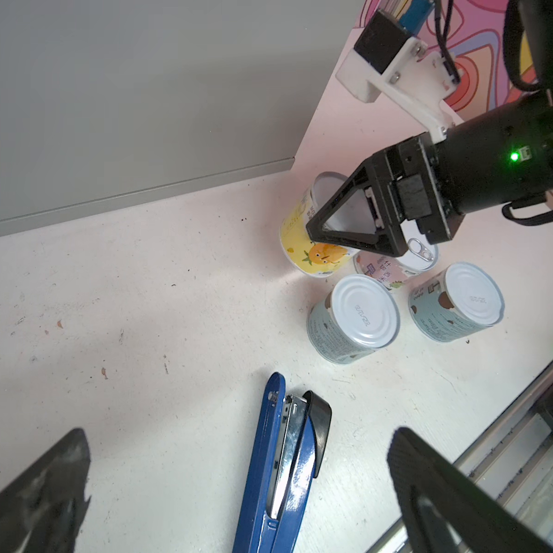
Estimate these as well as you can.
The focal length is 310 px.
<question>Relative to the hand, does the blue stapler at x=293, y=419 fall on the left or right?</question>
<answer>right</answer>
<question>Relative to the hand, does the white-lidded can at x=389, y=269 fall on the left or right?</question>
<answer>right</answer>
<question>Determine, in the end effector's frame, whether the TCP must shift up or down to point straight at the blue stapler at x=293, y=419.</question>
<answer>down</answer>
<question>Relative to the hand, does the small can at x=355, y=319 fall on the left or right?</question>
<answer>right</answer>
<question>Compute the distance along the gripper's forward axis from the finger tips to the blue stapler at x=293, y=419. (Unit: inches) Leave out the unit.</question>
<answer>5.4</answer>
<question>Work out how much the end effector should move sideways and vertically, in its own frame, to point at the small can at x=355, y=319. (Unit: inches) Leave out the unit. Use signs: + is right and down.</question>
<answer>(4.6, 3.5)</answer>
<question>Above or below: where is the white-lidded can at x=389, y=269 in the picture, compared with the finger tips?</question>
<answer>Above.</answer>
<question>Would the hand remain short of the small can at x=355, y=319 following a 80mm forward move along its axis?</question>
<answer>Yep.</answer>
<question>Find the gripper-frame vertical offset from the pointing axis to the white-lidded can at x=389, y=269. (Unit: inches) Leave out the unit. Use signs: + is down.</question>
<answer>3.0</answer>
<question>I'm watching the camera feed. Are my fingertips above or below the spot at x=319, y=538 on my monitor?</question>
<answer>Above.</answer>
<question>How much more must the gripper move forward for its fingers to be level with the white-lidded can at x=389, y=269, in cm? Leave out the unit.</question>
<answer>26.5</answer>
